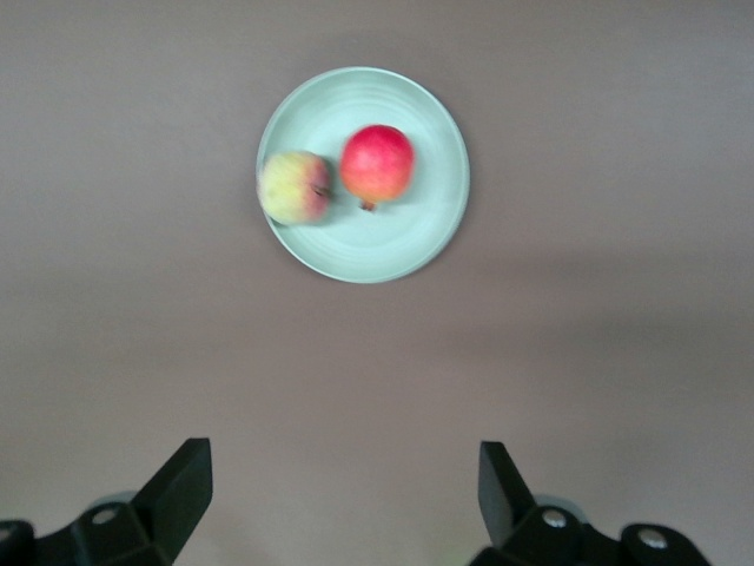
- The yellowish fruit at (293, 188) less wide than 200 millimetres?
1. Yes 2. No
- 1
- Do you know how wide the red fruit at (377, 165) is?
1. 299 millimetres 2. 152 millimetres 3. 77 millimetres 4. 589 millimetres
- 3
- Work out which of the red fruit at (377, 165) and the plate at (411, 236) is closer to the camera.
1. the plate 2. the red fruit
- 2
